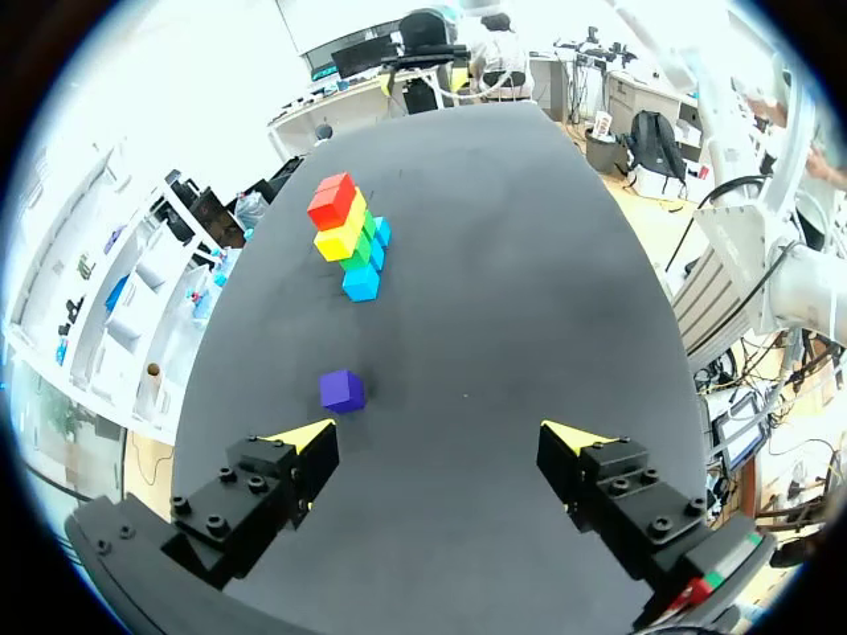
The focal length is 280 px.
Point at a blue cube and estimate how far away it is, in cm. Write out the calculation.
Pixel: (360, 283)
Edge pixels: (356, 269), (367, 299)
Apparent size = √((367 - 356)² + (299 - 269)²) = 32 px
True size ≈ 3.6 cm
Depth = focal length · true size / apparent size = 280 · 3.6 / 32 = 31.5 cm
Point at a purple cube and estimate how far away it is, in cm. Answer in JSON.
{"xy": [342, 389], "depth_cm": 23.0}
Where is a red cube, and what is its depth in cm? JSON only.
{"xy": [331, 204], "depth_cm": 22.9}
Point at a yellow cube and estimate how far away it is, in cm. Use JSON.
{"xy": [336, 244], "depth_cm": 25.3}
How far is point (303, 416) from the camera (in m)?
0.256
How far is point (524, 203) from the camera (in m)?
0.348
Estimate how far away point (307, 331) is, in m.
0.312
